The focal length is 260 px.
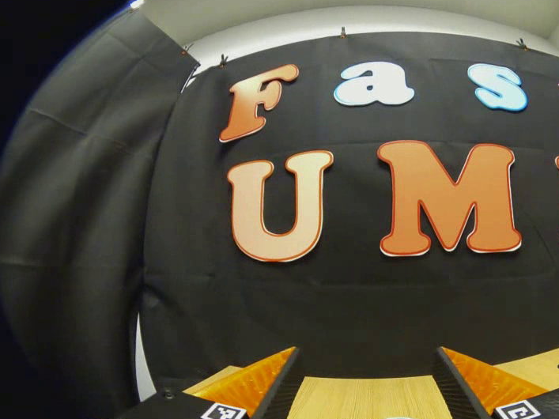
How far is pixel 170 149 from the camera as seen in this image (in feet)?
2.81

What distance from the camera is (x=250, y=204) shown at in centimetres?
72.9

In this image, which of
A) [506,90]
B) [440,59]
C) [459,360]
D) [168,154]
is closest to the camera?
[459,360]

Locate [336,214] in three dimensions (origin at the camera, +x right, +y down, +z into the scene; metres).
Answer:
(0.141, 0.014, 0.620)

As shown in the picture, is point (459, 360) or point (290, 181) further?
point (290, 181)

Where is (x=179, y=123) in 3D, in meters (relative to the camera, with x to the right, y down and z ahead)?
(-0.418, -0.380, 0.895)

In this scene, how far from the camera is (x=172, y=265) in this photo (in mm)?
745

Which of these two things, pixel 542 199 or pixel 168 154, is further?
pixel 168 154

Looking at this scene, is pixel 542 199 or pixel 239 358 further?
pixel 239 358

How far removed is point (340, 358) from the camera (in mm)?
559

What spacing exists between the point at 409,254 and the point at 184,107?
1017 mm

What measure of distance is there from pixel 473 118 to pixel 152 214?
103.3cm

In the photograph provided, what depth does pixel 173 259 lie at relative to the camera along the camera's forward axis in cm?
75.0

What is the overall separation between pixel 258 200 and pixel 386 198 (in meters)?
0.35

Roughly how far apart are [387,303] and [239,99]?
35.54 inches

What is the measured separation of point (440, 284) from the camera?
0.49m

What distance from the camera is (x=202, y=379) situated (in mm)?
649

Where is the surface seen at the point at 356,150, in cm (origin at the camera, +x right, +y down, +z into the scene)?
(18.9, -17.9, 62.5)

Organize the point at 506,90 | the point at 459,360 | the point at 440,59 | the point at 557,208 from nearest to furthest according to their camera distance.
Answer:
1. the point at 459,360
2. the point at 557,208
3. the point at 506,90
4. the point at 440,59

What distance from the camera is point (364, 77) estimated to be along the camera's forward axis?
68.1cm

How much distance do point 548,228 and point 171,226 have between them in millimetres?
1115

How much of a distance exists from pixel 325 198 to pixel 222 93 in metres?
0.67

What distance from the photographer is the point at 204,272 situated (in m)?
0.76
